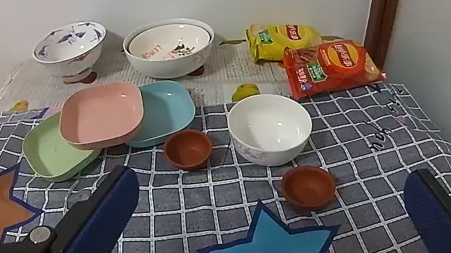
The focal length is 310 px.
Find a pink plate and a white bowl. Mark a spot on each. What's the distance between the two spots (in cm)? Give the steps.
Pink plate: pixel (101, 116), depth ≈ 46.5 cm
White bowl: pixel (269, 127), depth ≈ 49.4 cm
Gap across the image ≈ 28.2 cm
Depth gap = 49.4 − 46.5 = 2.9 cm
Distance = √(gap across the image² + depth gap²) = √(28.2² + 2.9²) = 28.3 cm
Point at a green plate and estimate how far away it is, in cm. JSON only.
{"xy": [52, 159], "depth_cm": 41.3}
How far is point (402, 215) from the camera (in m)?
0.380
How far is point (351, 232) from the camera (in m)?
0.359
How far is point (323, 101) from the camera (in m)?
0.590
